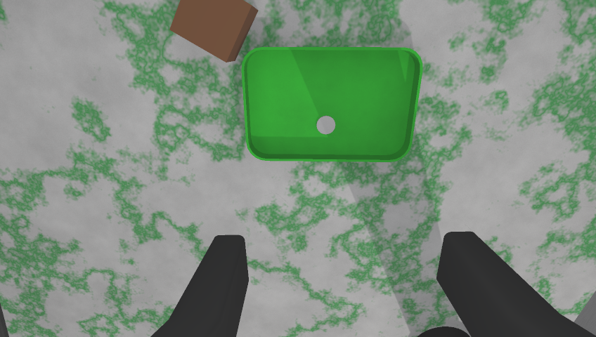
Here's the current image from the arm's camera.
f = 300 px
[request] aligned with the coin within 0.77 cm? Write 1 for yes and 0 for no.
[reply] 0
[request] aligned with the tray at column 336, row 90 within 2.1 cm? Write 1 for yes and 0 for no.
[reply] 0
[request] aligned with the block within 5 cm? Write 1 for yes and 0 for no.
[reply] 0
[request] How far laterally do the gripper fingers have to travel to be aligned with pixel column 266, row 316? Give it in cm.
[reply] 6.0 cm left.
